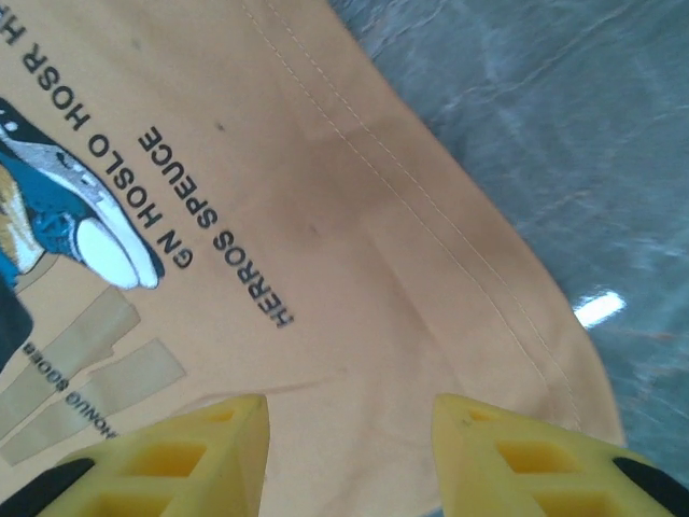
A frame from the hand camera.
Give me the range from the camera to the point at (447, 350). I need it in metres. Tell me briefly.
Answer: The camera sees the point at (447, 350) at a depth of 0.134 m.
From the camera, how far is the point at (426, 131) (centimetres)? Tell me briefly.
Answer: The distance between the lens and the point at (426, 131) is 12.1 cm.
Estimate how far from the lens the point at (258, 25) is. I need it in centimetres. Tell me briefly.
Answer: In this image, the depth of the point at (258, 25) is roughly 12.0 cm.
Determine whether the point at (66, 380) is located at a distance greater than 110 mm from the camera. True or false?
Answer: true
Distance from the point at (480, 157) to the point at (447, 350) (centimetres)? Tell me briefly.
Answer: distance from the point at (447, 350) to the point at (480, 157) is roughly 6.0 cm
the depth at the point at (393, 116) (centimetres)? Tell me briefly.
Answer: The range from the camera to the point at (393, 116) is 12.1 cm.
